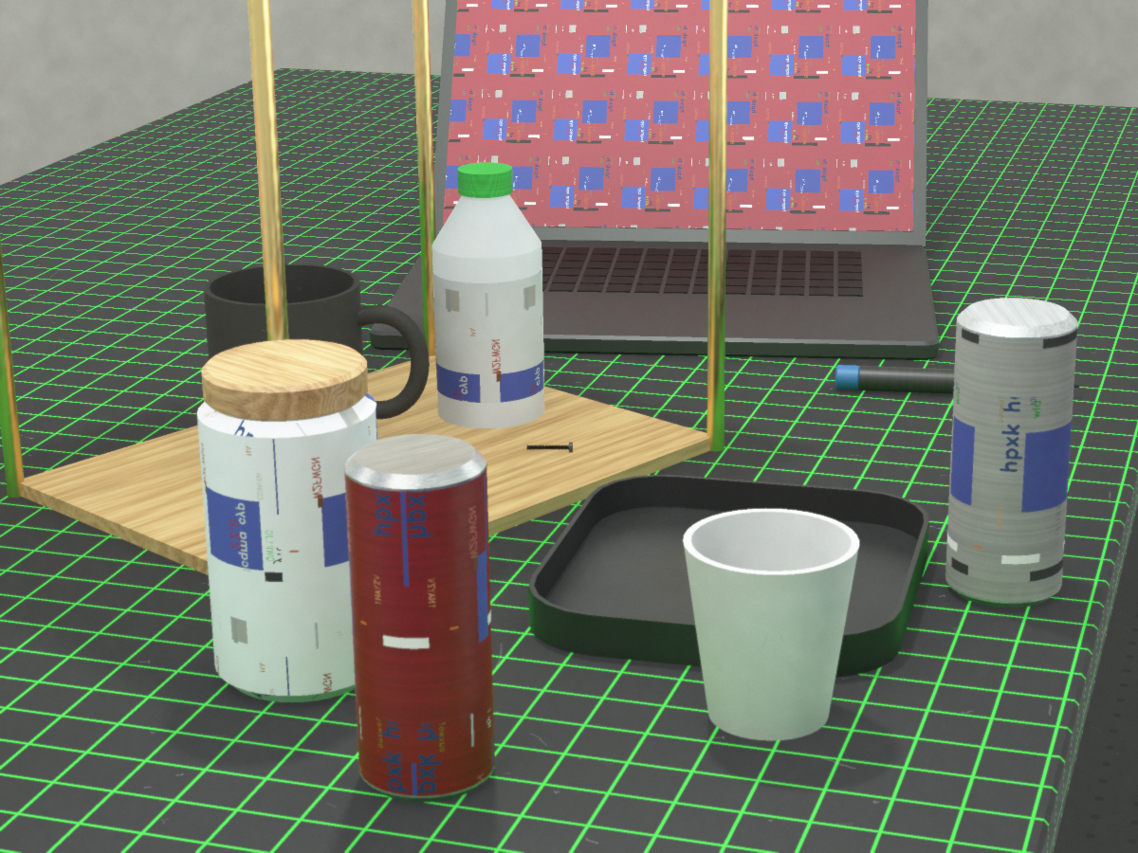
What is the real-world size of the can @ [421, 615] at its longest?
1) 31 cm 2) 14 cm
2) 14 cm
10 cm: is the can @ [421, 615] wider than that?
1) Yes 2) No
2) No
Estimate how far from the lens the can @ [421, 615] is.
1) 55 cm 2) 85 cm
2) 85 cm
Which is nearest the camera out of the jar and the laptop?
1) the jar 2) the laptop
1) the jar
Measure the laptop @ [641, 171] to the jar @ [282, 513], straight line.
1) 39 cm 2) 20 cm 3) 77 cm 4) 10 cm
3) 77 cm
